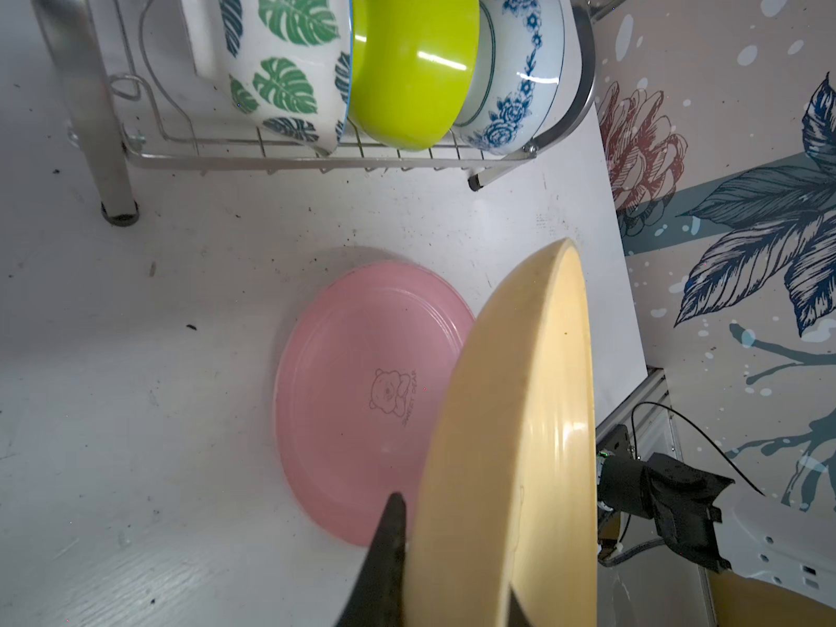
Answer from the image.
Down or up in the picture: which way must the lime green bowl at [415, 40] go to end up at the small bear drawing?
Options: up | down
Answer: down
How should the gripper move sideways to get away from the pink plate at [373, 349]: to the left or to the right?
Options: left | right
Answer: right
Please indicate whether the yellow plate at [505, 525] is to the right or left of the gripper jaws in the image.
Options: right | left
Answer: right
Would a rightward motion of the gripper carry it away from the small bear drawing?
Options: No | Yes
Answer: Yes
